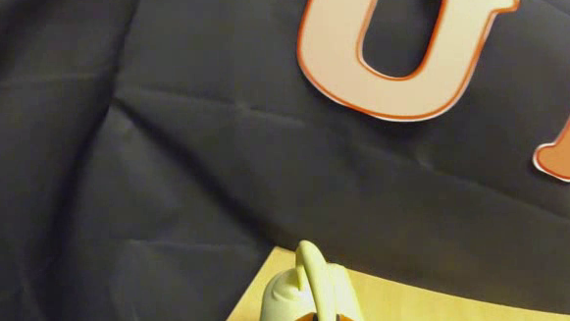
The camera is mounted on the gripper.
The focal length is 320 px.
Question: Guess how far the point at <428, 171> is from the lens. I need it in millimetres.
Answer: It's roughly 534 millimetres from the lens.

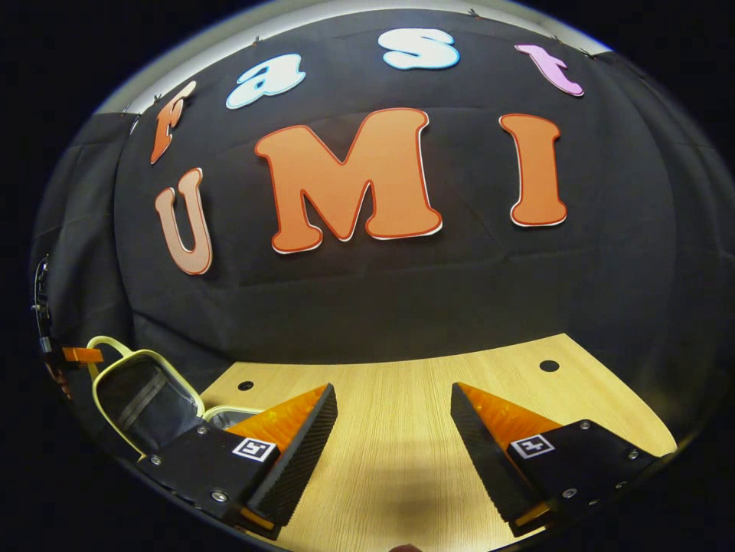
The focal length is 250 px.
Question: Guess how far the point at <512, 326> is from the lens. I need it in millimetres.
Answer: It's roughly 563 millimetres from the lens.

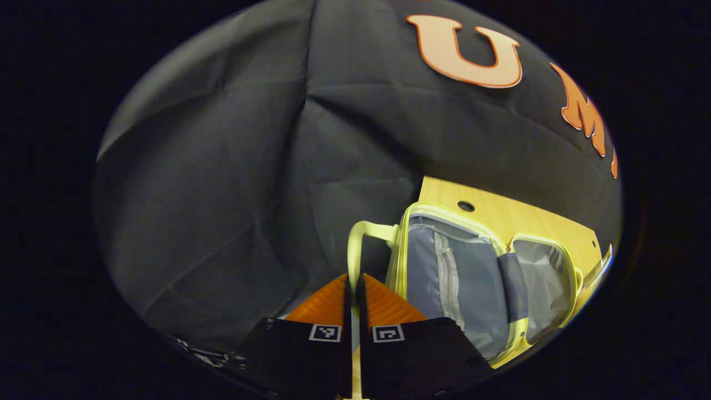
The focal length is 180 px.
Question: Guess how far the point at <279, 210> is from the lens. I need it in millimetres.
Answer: It's roughly 548 millimetres from the lens.

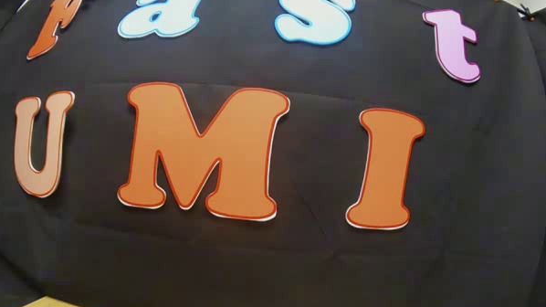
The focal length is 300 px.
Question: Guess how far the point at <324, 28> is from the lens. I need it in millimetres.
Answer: It's roughly 626 millimetres from the lens.

